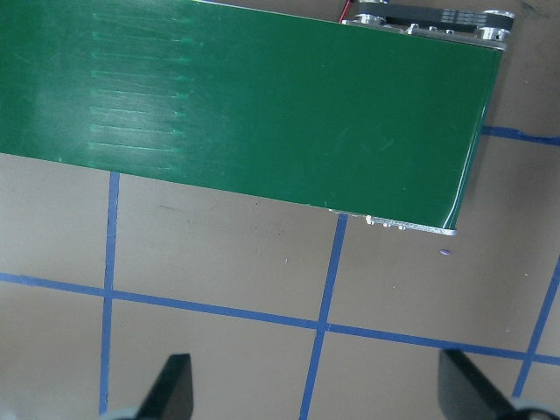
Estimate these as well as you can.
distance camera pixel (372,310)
45.7 cm, roughly.
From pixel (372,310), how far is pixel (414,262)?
About 7.2 cm.
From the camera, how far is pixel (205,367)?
The depth is 48.4 cm.
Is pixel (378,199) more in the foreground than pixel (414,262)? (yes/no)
Yes.
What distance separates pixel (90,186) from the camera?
Its depth is about 43.5 cm.
